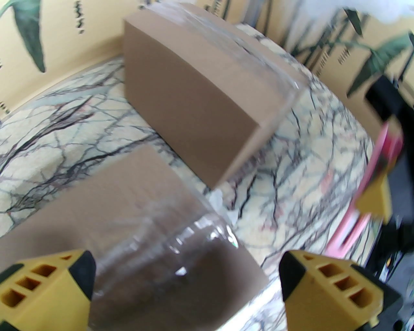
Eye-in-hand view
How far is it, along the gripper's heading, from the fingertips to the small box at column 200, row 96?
Around 156 mm.
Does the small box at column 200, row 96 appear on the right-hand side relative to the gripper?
Yes.
